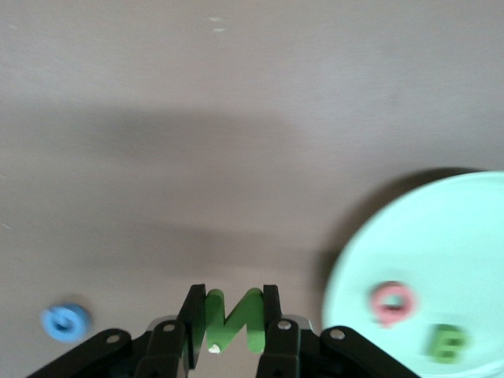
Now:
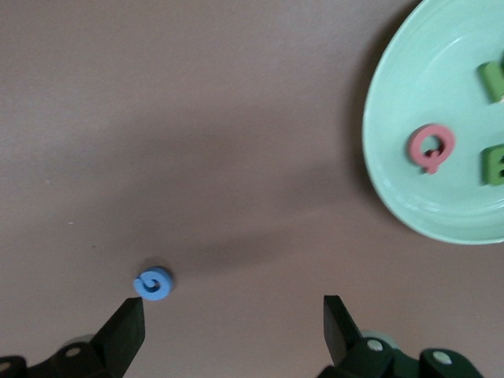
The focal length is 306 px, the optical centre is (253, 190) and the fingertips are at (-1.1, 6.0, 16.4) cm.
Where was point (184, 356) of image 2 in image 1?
out of view
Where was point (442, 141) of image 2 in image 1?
[406, 304]
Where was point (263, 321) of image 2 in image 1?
out of view
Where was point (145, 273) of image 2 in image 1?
[61, 308]
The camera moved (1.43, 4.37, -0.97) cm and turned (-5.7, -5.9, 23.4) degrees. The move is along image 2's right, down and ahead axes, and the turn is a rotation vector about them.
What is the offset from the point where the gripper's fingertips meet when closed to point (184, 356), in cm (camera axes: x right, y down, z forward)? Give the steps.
Same point in image 1: out of view, so can't triangulate
Depth ≈ 31.4 cm
Right of the camera ≈ -7.2 cm
Down from the camera ≈ 17.2 cm
From the fingertips = (right, down, depth) - fingertips = (-7.2, 17.2, 31.4) - (-1.1, 6.0, 16.4) = (-6.1, 11.2, 15.0) cm
If I closed now, would that point be between the fingertips? no
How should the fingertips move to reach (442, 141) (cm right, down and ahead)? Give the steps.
Same point in image 1: (406, 304)
Lens distortion: small
Without the rotation = (406, 304) rotated by (5.7, 5.9, -23.4) degrees = (472, 199)
Parallax in y = 199 - 141 = 58 px
Pixels from centre = 199 - 190 = 9 px
Depth = (focal length × move down - pixels from centre × move ahead) / parallax = (306 × 4.37 - 9 × (-0.97)) / 58 = (1337.22 - (-8.73)) / 58 = 1345.95 / 58 = 23.2 cm
Right of the camera ≈ 14.5 cm
Down from the camera ≈ -3.8 cm
From the fingertips = (right, down, depth) - fingertips = (14.5, -3.8, 23.2) - (-1.1, 6.0, 16.4) = (15.6, -9.8, 6.8) cm
If I closed now, would that point be between the fingertips? no
